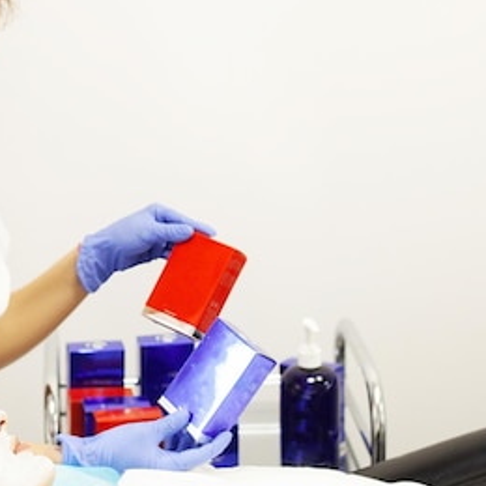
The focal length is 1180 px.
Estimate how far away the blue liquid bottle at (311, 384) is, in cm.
163.0
